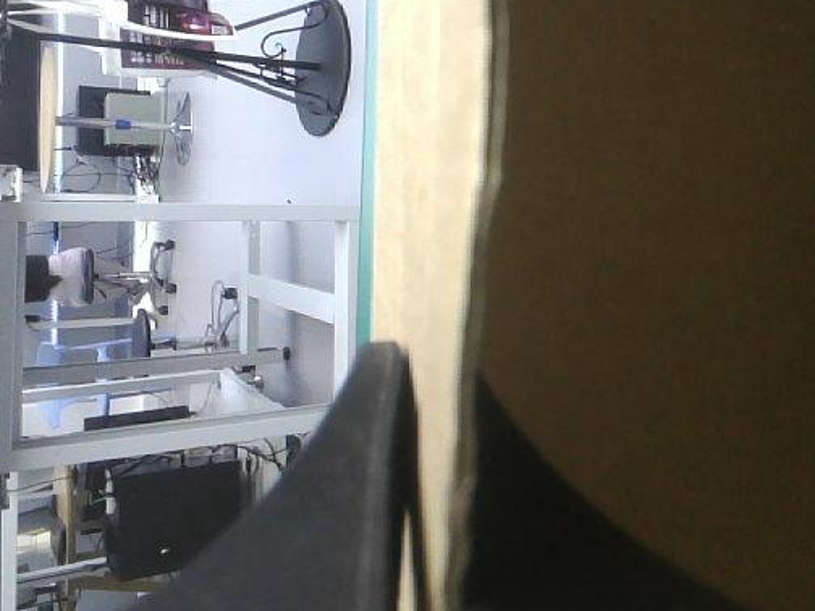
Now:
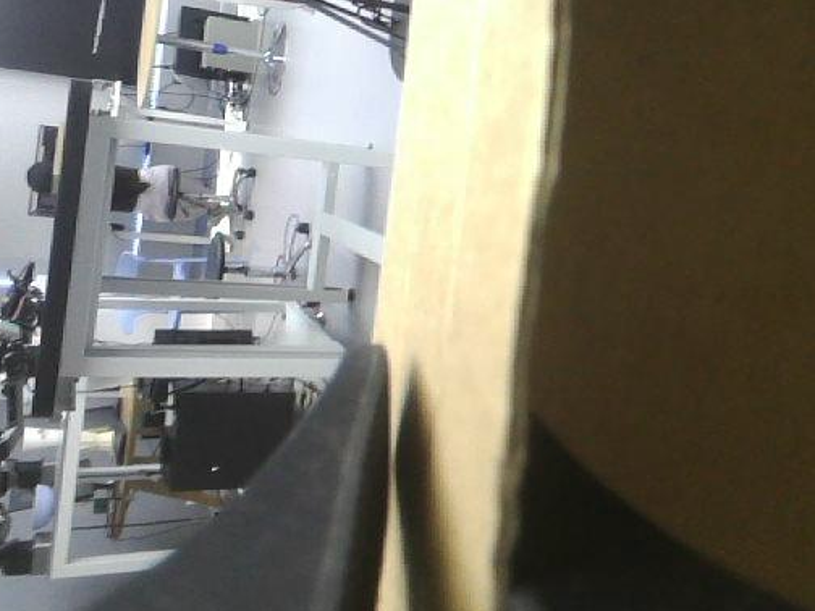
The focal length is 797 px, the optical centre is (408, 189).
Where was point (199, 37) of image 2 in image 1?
[100, 115]
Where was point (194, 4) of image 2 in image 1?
[92, 82]
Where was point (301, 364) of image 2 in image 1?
[244, 428]
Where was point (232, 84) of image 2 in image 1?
[139, 159]
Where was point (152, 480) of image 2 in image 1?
[98, 575]
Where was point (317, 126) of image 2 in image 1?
[232, 189]
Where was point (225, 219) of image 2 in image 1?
[146, 295]
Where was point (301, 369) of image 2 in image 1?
[245, 433]
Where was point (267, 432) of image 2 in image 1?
[214, 507]
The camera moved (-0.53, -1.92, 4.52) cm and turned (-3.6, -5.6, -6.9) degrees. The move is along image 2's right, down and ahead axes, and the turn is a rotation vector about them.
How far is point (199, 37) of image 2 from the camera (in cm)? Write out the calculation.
Same point in image 1: (100, 115)
Lens distortion: small
With the camera's turn undone = (100, 115) rotated by (3.6, 5.6, 6.9) degrees = (198, 36)
Shift in x = 198 − 199 = -1 px, too small to triangulate
Estimated depth ≈ 536.5 cm
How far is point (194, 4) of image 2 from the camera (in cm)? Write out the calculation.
Same point in image 1: (92, 82)
Lens distortion: small
With the camera's turn undone = (92, 82) rotated by (3.6, 5.6, 6.9) degrees = (193, 3)
Shift in x = 193 − 194 = -1 px, too small to triangulate
Estimated depth ≈ 532.3 cm
